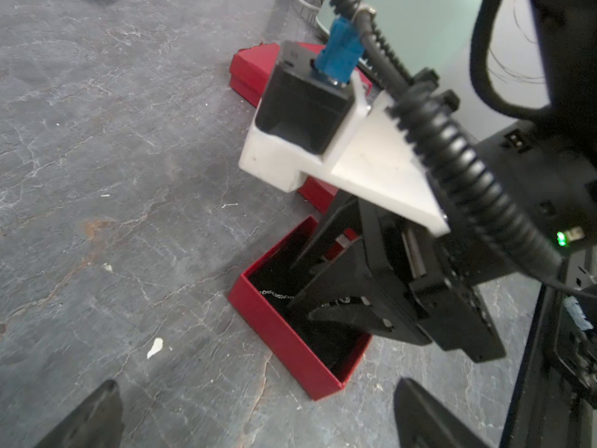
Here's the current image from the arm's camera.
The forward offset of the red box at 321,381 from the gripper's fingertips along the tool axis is 5.8 centimetres.
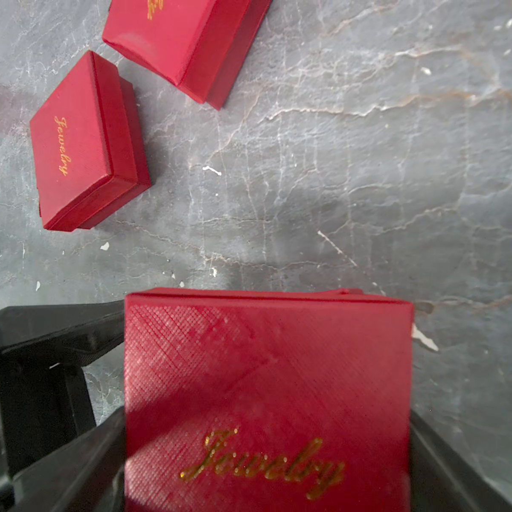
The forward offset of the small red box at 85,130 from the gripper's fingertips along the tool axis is 13.2 centimetres.
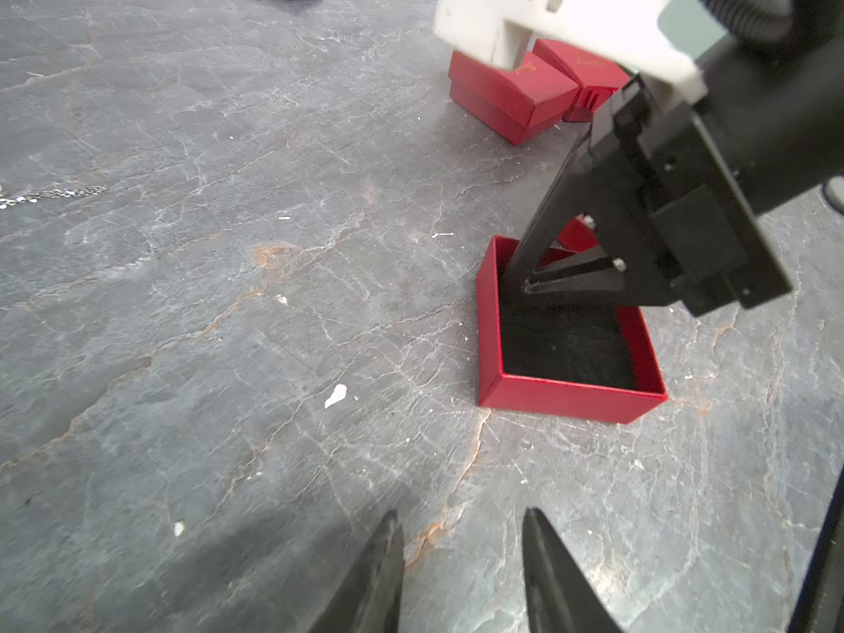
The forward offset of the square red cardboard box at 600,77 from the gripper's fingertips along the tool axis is 34.6 centimetres.
